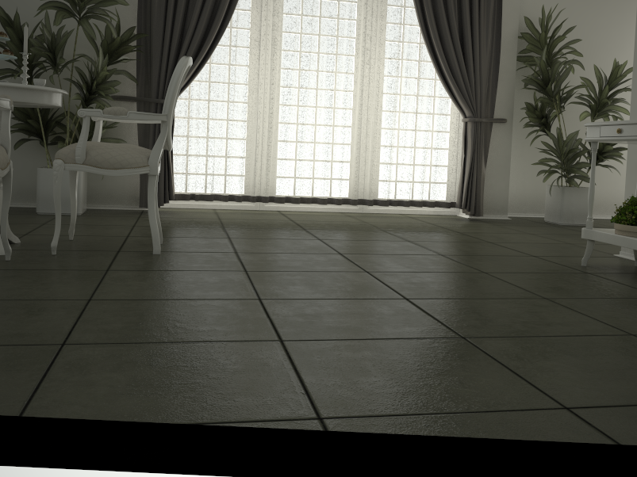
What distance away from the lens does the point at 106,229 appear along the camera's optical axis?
4664 millimetres

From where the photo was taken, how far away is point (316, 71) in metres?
6.19

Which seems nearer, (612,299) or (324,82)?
(612,299)

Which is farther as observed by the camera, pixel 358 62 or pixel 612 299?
pixel 358 62

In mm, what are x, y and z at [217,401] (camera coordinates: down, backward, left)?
(366, -1617, 226)

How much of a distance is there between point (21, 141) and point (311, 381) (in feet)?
15.3

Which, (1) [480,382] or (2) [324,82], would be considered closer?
(1) [480,382]

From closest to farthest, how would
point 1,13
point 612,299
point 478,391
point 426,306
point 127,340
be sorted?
point 478,391 → point 127,340 → point 426,306 → point 612,299 → point 1,13

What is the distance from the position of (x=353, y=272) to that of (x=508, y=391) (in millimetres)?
1686

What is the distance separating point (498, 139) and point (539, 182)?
2.63 ft

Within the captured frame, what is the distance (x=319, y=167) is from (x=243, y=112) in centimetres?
85

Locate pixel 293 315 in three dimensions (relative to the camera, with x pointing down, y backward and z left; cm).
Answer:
(27, -246, 9)

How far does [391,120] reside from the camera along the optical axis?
6.35m

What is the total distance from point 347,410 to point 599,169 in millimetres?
6459

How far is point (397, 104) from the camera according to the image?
21.1ft

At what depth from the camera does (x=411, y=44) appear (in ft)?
20.9

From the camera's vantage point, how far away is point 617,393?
1765 mm

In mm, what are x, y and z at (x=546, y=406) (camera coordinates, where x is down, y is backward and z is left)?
(393, -1652, -533)

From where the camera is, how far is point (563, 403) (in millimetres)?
1678

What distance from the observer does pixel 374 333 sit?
2264mm

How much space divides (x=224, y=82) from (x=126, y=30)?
93 centimetres

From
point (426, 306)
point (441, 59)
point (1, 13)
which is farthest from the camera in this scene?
point (441, 59)

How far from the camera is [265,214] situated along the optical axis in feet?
20.4
